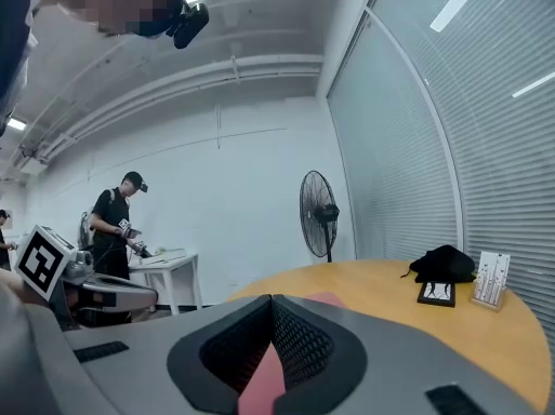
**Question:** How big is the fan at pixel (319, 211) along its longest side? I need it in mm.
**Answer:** About 762 mm, I think.

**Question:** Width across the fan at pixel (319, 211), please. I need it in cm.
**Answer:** Something like 34.8 cm.

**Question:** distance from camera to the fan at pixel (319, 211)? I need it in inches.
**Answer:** Looks like 54.5 in.

